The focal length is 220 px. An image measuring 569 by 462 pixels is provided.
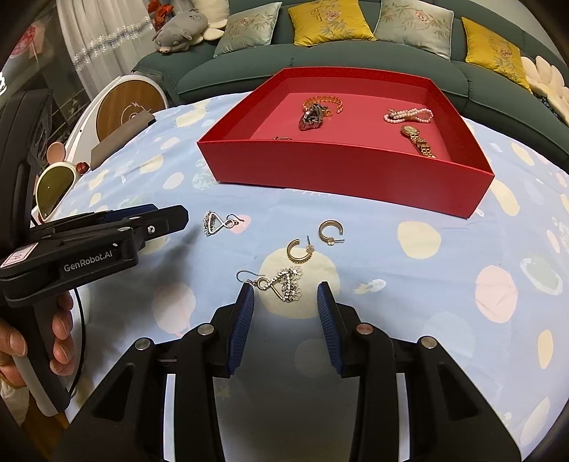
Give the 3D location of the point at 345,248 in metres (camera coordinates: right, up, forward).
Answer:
(0.041, -0.012, 0.143)

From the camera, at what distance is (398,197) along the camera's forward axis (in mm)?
149

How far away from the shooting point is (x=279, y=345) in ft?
0.374

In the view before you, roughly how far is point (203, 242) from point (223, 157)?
0.242ft

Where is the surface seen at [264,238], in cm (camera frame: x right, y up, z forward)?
(-1.5, -0.6, 16.0)

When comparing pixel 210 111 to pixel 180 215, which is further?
pixel 210 111

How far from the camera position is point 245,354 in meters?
0.113

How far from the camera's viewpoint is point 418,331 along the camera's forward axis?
101 mm

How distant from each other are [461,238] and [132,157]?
1.576ft

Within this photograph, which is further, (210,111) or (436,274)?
(210,111)

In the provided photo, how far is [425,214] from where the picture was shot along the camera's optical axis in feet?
0.474

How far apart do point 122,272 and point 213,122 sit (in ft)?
0.872

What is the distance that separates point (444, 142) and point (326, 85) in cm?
20.5

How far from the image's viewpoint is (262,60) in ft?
2.434

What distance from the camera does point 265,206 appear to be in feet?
0.590

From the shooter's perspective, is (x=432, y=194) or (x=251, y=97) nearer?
(x=432, y=194)

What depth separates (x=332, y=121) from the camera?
0.246 meters

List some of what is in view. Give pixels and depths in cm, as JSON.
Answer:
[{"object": "red tray", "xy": [341, 167], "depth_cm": 14.6}, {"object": "gold watch", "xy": [418, 140], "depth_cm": 18.6}]
